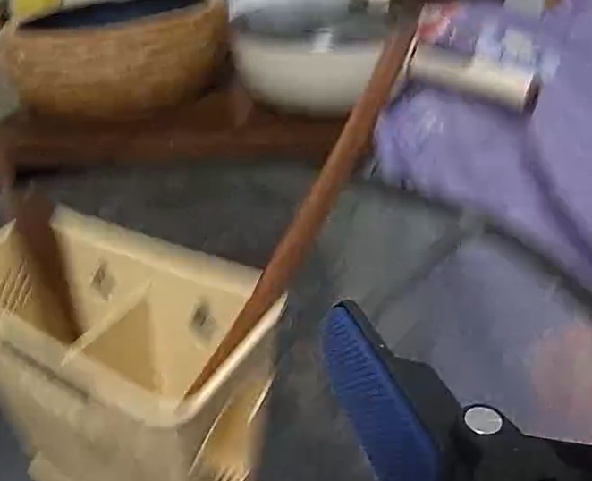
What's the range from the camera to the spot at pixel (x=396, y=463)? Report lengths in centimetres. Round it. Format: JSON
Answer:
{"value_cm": 10}
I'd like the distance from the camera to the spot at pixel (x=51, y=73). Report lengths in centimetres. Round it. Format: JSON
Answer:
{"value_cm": 70}
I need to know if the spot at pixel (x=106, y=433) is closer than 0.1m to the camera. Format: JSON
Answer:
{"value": false}
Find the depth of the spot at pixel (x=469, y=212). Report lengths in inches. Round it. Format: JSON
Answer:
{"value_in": 22}
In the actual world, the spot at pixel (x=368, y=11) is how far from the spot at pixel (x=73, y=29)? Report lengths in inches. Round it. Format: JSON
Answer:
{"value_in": 22}
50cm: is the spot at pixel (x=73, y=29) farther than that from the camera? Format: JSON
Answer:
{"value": true}
